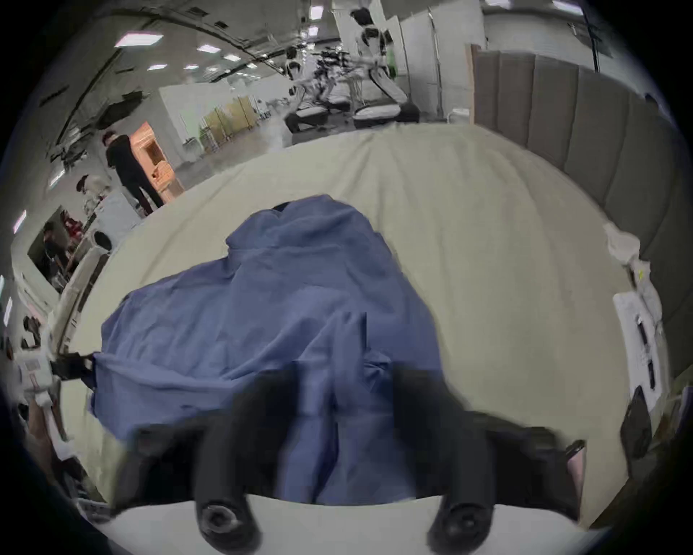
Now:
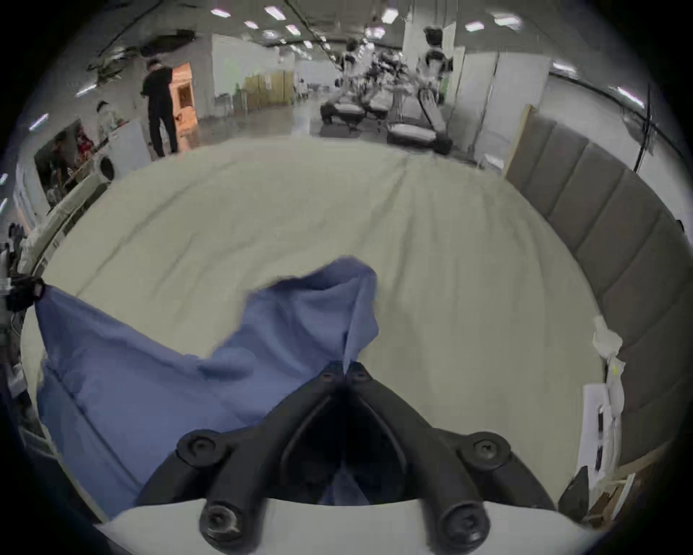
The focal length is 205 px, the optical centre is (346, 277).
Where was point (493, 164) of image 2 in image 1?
[461, 114]
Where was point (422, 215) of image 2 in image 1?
[394, 179]
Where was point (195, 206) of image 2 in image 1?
[191, 240]
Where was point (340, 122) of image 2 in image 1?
[307, 127]
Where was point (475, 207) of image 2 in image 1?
[446, 157]
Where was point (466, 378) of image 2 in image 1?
[471, 311]
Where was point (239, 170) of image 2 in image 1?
[222, 198]
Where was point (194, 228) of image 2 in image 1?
[195, 257]
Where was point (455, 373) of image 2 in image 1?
[458, 308]
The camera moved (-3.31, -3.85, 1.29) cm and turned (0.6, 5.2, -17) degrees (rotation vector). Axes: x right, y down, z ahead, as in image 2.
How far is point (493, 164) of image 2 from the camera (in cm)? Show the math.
Same point in image 1: (461, 114)
Lens distortion: too large to triangulate
Depth ≈ 96.0 cm
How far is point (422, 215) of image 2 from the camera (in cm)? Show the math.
Same point in image 1: (394, 179)
Lens distortion: too large to triangulate
Depth ≈ 35.2 cm
